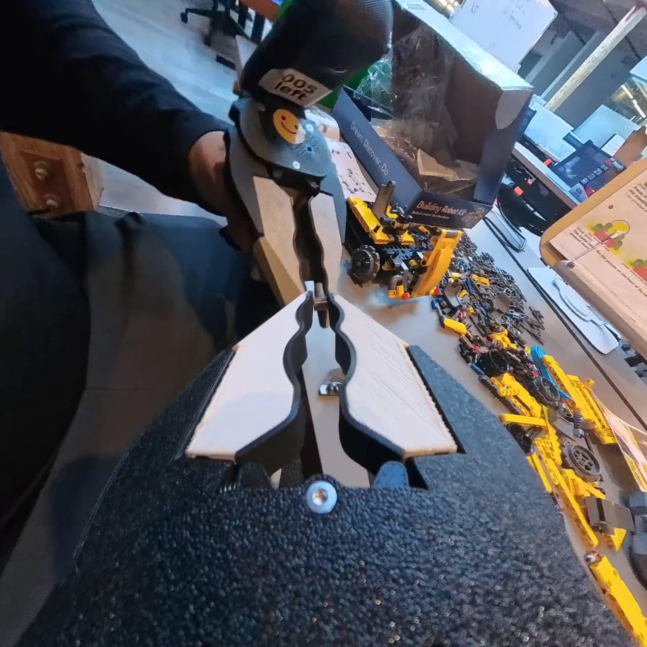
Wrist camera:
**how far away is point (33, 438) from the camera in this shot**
The depth is 16.4 cm.

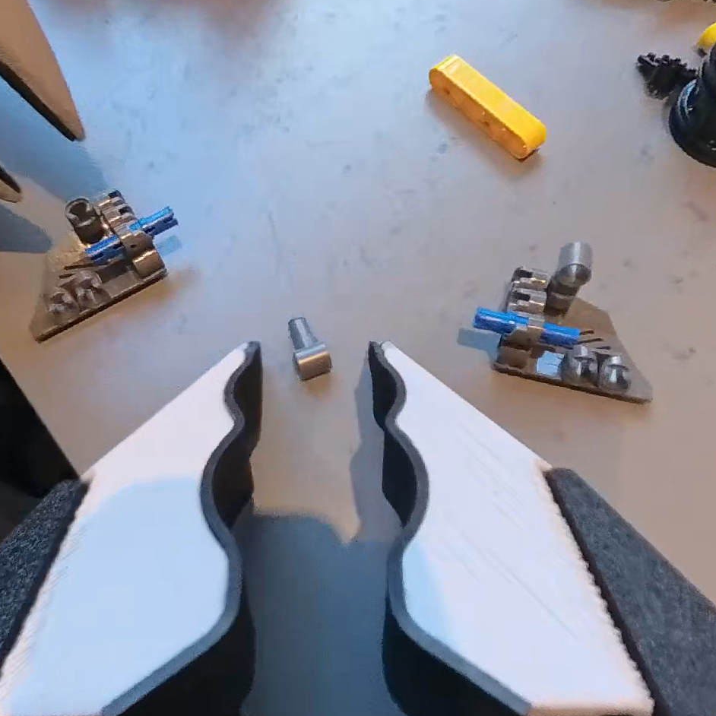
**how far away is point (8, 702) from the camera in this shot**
The depth is 5.8 cm.

